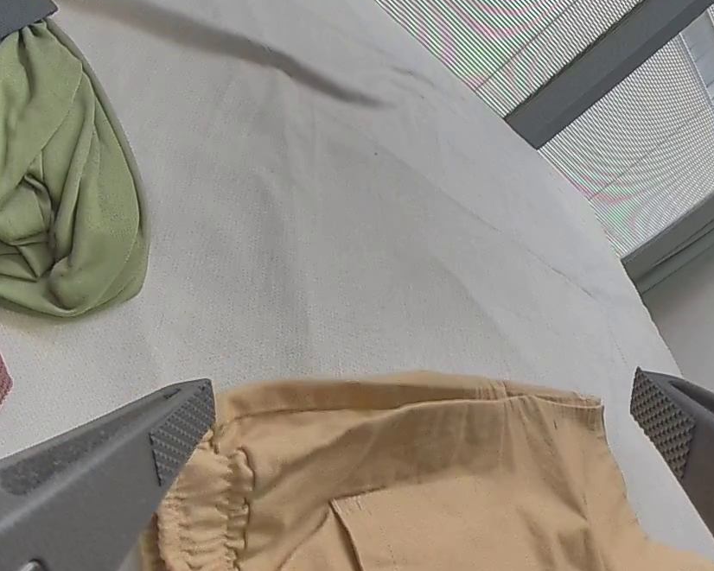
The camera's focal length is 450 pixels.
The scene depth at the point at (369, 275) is 35 centimetres.
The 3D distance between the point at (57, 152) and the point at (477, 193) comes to 58 centimetres.
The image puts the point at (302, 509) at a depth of 20 centimetres.
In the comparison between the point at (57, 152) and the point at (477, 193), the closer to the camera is the point at (57, 152).
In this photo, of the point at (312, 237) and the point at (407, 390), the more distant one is the point at (312, 237).
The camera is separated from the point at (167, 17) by 31 centimetres.
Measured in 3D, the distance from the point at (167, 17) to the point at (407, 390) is 33 centimetres.
